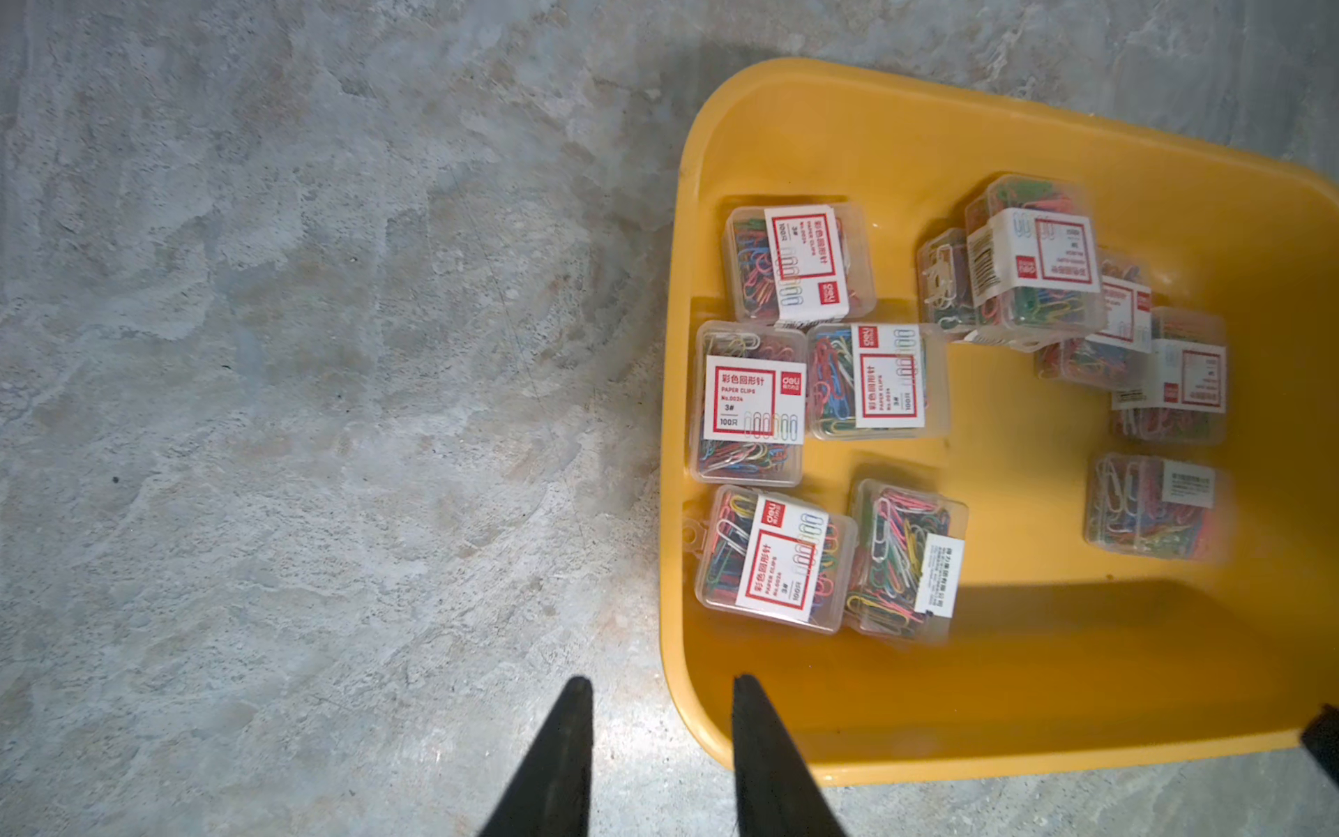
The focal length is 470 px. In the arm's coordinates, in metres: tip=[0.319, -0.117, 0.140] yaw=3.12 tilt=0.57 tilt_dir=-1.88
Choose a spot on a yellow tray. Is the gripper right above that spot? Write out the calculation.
Yellow tray: pixel (1109, 660)
Spot straight below the gripper: (612, 562)
Gap right in the image ~ 0.265 m
Gap up in the image ~ -0.056 m
Image right, in the arm's axes = (cos(yaw), sin(yaw)) = (cos(3.12), sin(3.12)) = (-1.000, 0.022)
Image up, in the arm's axes = (-sin(yaw), cos(yaw)) = (-0.022, -1.000)
Move = gap right * image right + gap up * image up = 0.265 * (-1.000, 0.022) + (-0.056) * (-0.022, -1.000) = (-0.264, 0.062) m
New position = tip + move = (0.319, -0.117) + (-0.264, 0.062) = (0.055, -0.055) m
Length of the move = sqrt((-0.264)**2 + 0.062**2) = 0.271 m
Lined up (within 0.02 m)? 0.271 >= 0.02, so no
